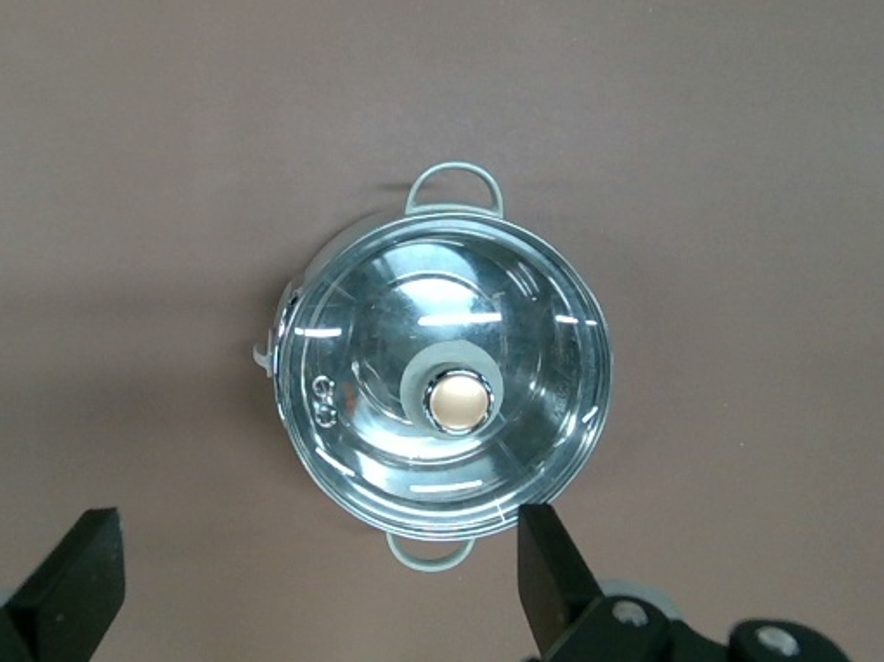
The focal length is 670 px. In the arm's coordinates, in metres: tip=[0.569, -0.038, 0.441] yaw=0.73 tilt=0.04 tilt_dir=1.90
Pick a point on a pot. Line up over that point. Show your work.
Pot: at (435, 357)
Where the gripper would land: (339, 309)
Error right in the image ≈ 0.065 m
Error up in the image ≈ -0.019 m
Image right, in the arm's axes = (cos(yaw), sin(yaw)) = (cos(0.73), sin(0.73)) = (0.745, 0.667)
Image up, in the arm's axes = (-sin(yaw), cos(yaw)) = (-0.667, 0.745)
Move = error right × image right + error up × image up = 0.065 × (0.745, 0.667) + (-0.019) × (-0.667, 0.745) = (0.061, 0.029) m
New position = tip + move = (0.569, -0.038) + (0.061, 0.029) = (0.630, -0.009) m
Length of the move = √(0.061² + 0.029²) = 0.068 m
Lined up before the move (within 0.02 m)? 0.068 ≥ 0.02, so no
